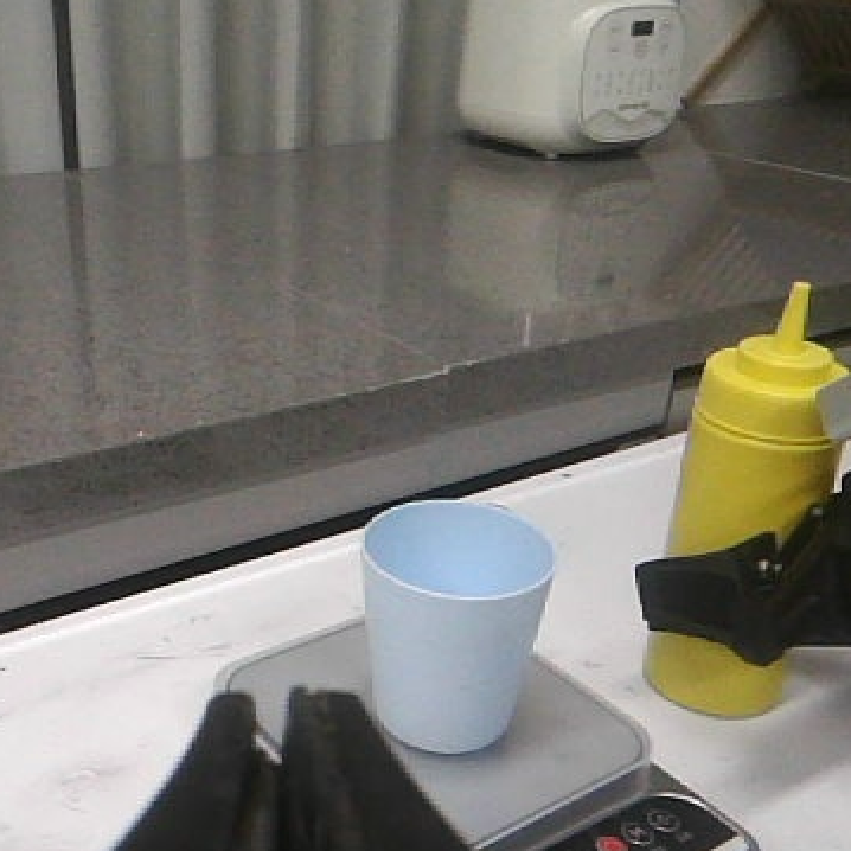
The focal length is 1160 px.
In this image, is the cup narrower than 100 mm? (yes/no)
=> yes
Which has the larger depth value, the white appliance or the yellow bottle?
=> the white appliance
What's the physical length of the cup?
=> around 102 mm
